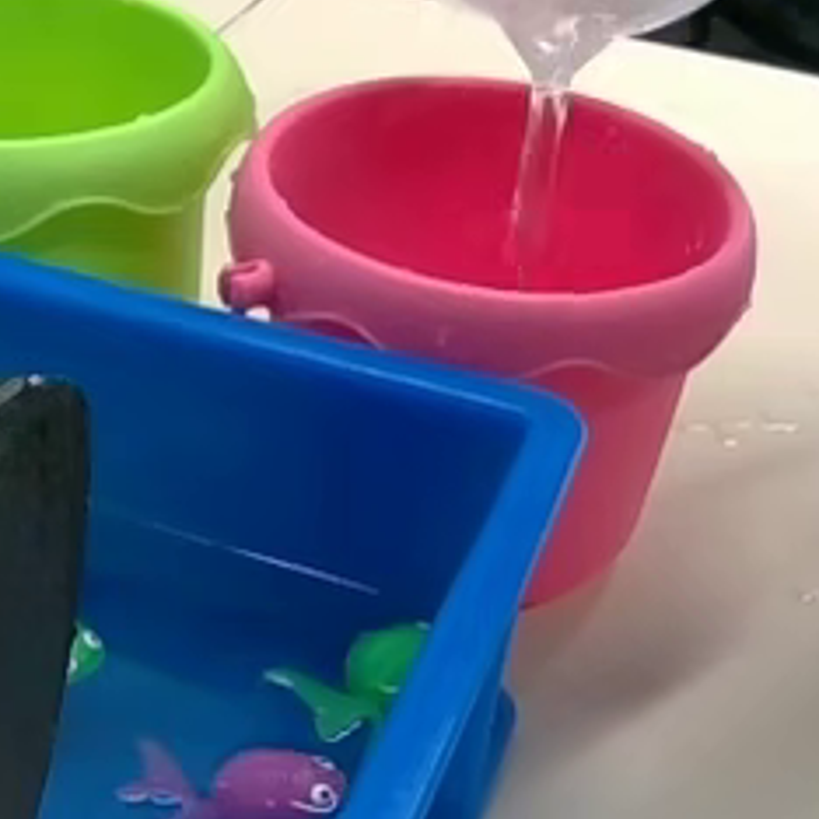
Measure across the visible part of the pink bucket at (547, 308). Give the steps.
True size: about 11.9 cm
Endpoints: (330, 94), (669, 428)
Apparent size = sqrt((669 - 330)^2 + (428 - 94)^2) = 476 px
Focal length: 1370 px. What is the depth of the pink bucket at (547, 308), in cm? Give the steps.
Depth = focal length * true size / apparent size = 1370 * 11.9 / 476 = 34.2 cm
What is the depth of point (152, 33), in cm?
36.5
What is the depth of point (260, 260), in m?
0.291
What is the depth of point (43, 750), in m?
0.084
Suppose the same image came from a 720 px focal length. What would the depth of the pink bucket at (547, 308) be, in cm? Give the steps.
Depth = focal length * true size / apparent size = 720 * 11.9 / 476 = 18.0 cm
